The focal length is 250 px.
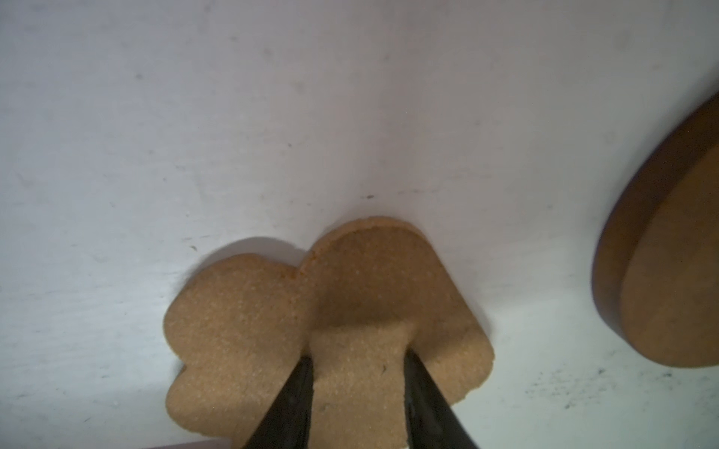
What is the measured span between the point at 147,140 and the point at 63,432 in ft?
0.421

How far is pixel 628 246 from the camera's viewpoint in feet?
0.252

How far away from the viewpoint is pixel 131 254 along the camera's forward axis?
72mm

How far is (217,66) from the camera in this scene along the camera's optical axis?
0.054 metres

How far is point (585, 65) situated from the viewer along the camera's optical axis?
0.060 meters

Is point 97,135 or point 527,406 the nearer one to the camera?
point 97,135

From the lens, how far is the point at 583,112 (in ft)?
0.213

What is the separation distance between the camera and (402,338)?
0.283ft

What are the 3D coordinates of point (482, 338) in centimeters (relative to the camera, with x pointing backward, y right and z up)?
(-9.1, 4.5, -4.0)

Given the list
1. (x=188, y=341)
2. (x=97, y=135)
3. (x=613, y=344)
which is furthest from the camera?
(x=613, y=344)

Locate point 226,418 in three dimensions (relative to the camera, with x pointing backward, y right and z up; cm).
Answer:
(-10.0, -5.2, -7.2)

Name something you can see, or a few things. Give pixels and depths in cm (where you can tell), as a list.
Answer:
- flower-shaped cork coaster (252, 330): 8.1 cm
- dark wooden disc (670, 271)

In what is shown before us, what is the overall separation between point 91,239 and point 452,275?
10.6 cm

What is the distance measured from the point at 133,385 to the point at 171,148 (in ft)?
0.297

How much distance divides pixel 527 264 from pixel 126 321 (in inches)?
5.28

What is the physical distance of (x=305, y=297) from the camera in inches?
3.04

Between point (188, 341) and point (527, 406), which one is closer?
point (188, 341)

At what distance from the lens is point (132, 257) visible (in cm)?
7.2
